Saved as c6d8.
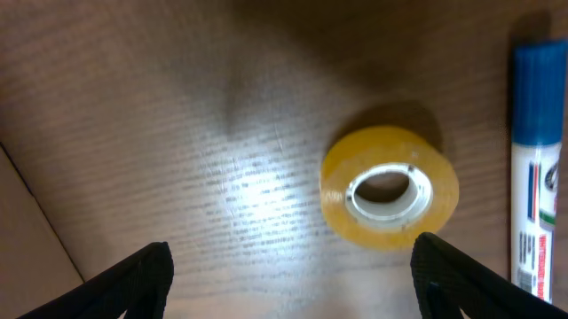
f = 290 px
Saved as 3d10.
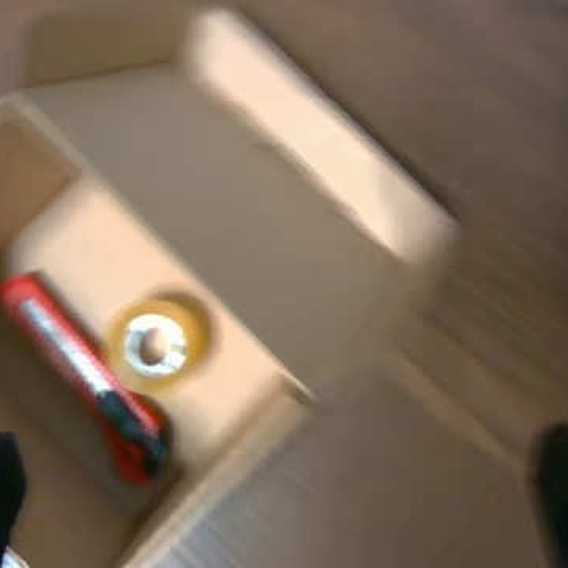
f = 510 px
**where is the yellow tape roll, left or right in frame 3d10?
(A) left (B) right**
(A)

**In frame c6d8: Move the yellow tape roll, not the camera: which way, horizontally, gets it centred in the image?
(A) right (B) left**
(B)

